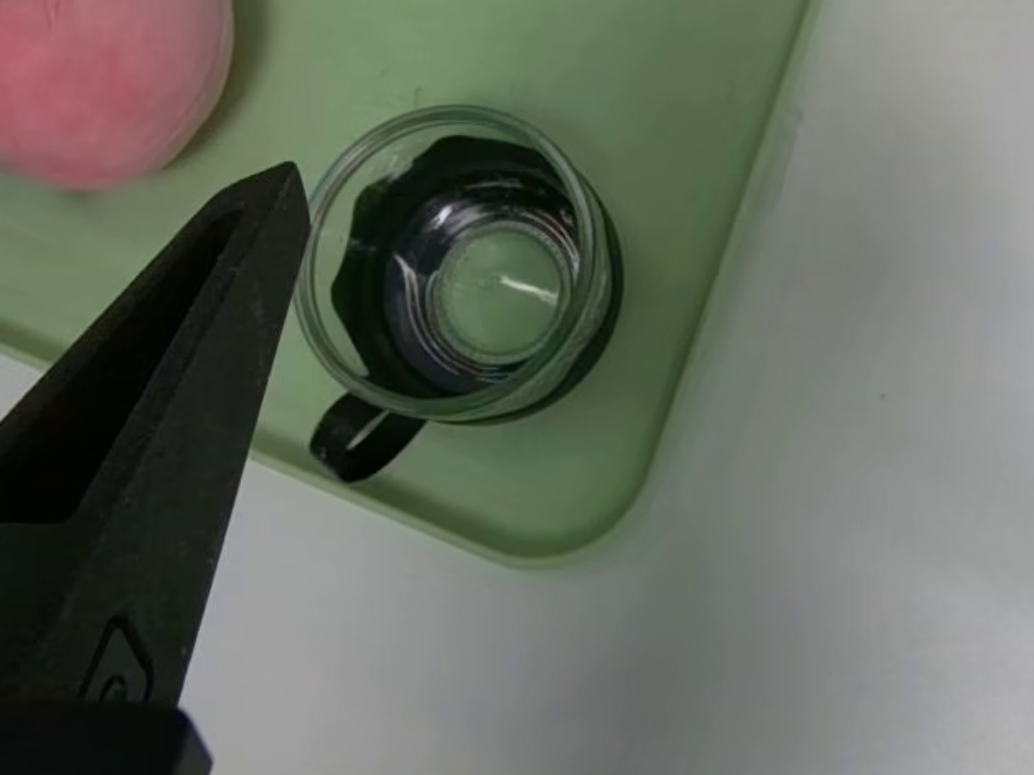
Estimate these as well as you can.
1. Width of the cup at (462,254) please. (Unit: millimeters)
79 millimeters
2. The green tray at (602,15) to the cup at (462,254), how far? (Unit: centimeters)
8.1 centimeters
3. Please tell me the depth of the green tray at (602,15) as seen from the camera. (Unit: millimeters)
314 millimeters
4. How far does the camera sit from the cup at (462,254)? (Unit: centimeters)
30.5 centimeters
